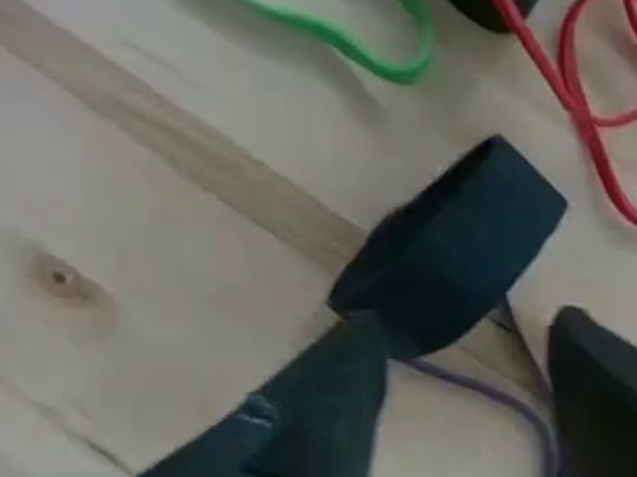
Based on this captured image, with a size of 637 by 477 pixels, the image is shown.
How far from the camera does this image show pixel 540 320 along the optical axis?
143mm

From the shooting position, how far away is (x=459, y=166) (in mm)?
125

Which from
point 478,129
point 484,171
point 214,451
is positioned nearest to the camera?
point 214,451

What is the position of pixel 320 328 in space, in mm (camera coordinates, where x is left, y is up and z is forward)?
(-1, -20, 150)

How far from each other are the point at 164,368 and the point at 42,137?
2.26 inches

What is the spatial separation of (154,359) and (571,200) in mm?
98

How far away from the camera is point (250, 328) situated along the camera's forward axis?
0.152 meters

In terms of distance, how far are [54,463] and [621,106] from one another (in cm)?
14.8

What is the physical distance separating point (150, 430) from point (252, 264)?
0.142 feet

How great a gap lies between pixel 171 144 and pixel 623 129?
99 millimetres

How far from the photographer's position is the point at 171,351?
15.5 centimetres

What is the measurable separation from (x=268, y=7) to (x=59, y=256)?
7.2 cm

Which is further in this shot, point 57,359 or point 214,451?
point 57,359

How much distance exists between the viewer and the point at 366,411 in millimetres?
88

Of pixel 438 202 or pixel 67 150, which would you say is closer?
pixel 438 202

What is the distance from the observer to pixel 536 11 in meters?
0.141

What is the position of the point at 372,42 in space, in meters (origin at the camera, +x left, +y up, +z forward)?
(-0.012, 0.043, 0.146)

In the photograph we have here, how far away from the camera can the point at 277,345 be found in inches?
5.95

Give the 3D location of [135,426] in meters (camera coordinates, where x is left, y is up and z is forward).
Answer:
(0.040, -0.042, 0.156)

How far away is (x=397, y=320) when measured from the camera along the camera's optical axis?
0.123 metres

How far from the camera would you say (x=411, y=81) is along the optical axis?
0.144 metres

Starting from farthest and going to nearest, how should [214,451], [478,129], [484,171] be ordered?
[478,129], [484,171], [214,451]

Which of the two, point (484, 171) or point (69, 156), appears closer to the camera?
point (484, 171)
